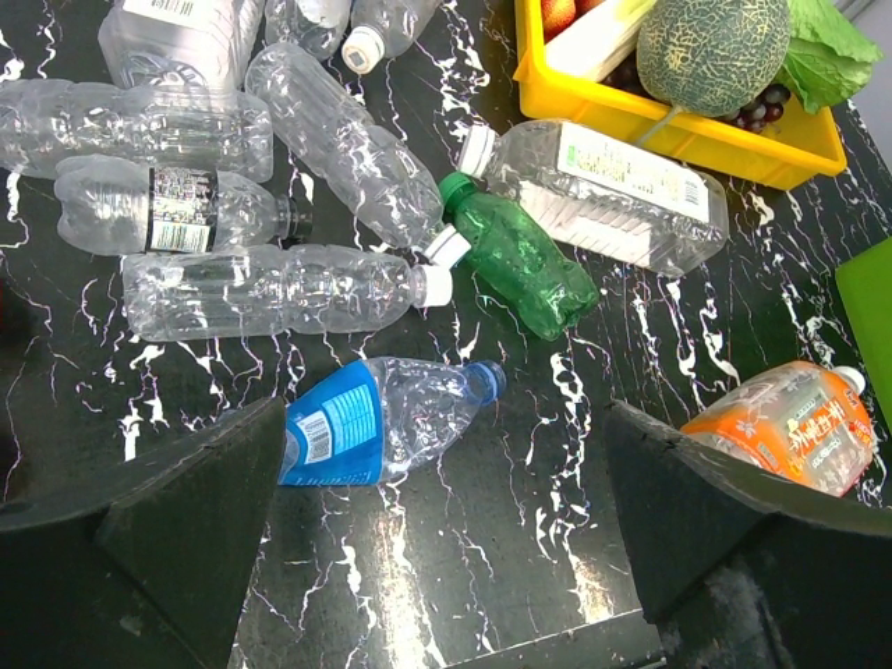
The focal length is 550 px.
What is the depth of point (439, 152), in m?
0.492
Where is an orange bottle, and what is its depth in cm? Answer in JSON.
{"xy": [797, 421], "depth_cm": 40.4}
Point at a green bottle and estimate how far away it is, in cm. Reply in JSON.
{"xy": [549, 291], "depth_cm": 40.3}
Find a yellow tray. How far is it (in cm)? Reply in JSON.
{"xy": [800, 147], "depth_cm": 60.7}
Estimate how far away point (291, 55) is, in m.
0.412
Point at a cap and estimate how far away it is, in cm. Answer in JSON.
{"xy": [364, 48], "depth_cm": 45.3}
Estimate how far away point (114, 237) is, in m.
0.334
